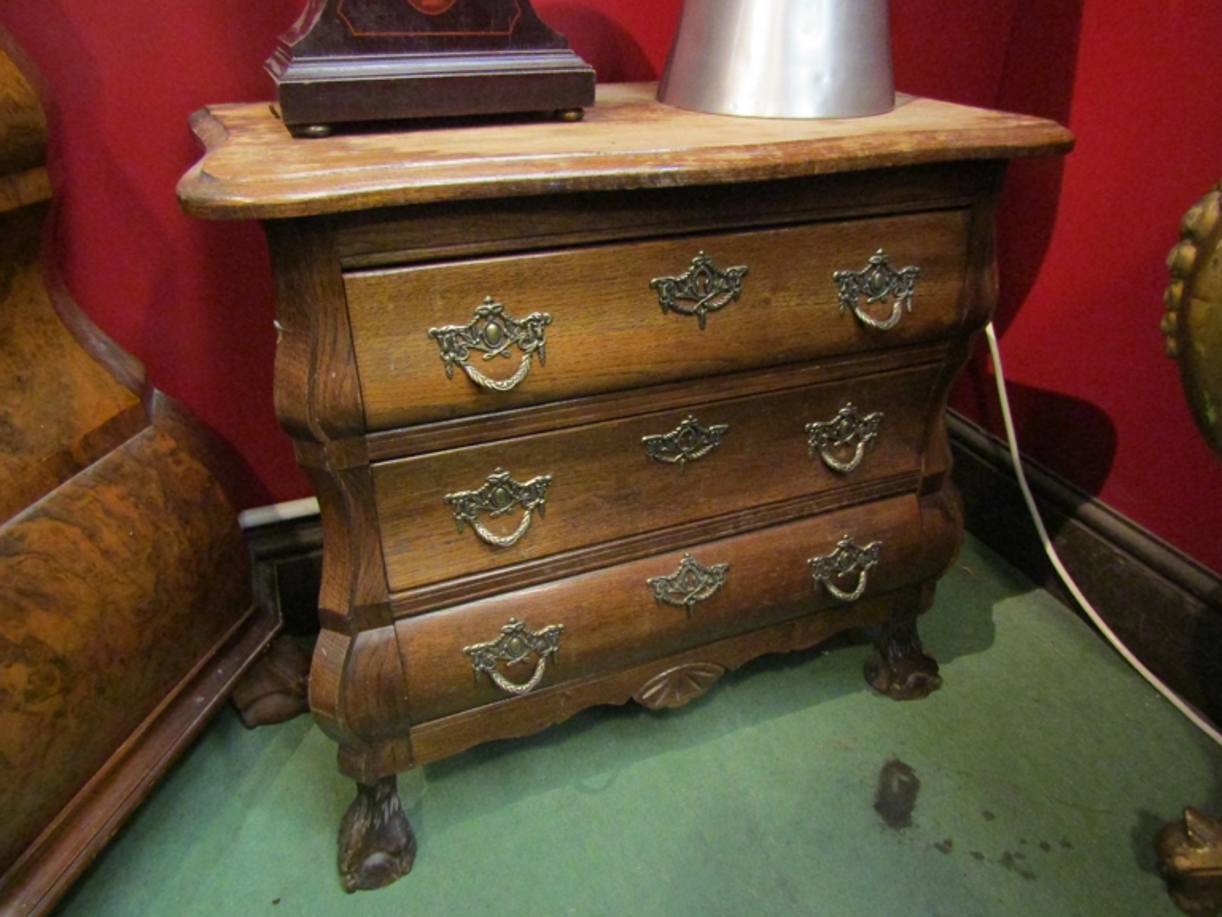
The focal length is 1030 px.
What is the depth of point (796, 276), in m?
0.95
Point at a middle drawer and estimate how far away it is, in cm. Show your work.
Pixel: (645, 475)
Endpoints: (382, 532), (926, 413)
Size in the image = sqrt((926 - 382)**2 + (532 - 413)**2) = 557 px
Real size ~ 53.4 cm
Distance from the camera = focal length * real size / size in the image = 1030 * 53.4 / 557 = 98.7 cm
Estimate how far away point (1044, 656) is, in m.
1.36
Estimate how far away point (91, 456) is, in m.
1.05
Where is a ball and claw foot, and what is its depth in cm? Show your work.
Pixel: (374, 838)
Endpoints: (368, 890), (384, 777)
Size in the image = sqrt((384 - 368)**2 + (890 - 777)**2) = 114 px
Real size ~ 11.7 cm
Distance from the camera = focal length * real size / size in the image = 1030 * 11.7 / 114 = 105.7 cm
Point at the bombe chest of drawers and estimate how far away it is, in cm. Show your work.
Pixel: (611, 405)
Endpoints: (325, 532), (1063, 144)
Size in the image = sqrt((1063 - 325)**2 + (532 - 144)**2) = 834 px
Real size ~ 76.6 cm
Distance from the camera = focal length * real size / size in the image = 1030 * 76.6 / 834 = 94.6 cm
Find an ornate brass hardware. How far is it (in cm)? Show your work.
Pixel: (492, 343)
Endpoints: (441, 349), (544, 336)
Size in the image = sqrt((544 - 441)**2 + (349 - 336)**2) = 104 px
Real size ~ 8.6 cm
Distance from the camera = focal length * real size / size in the image = 1030 * 8.6 / 104 = 85.2 cm
